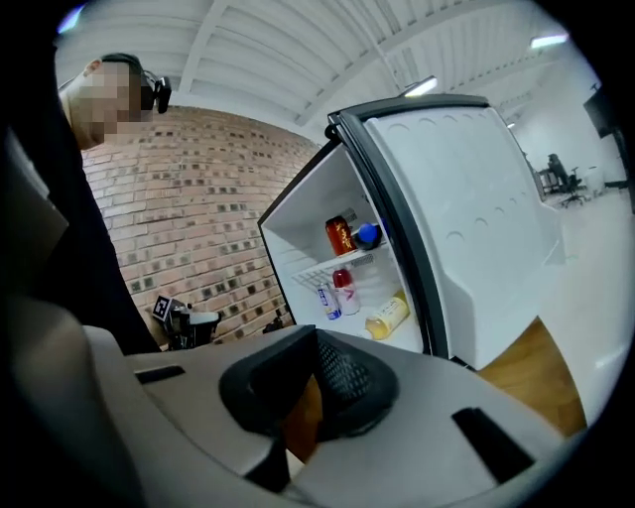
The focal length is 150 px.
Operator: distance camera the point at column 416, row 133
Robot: 16.1 cm, roughly.
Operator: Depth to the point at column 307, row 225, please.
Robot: Looks like 60.2 cm.
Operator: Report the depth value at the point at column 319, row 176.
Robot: 31.8 cm or so.
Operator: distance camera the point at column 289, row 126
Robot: Somewhere near 160.3 cm.
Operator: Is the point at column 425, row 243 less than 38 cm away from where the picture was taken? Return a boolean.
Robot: true
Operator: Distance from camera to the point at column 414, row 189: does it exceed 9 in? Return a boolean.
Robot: false
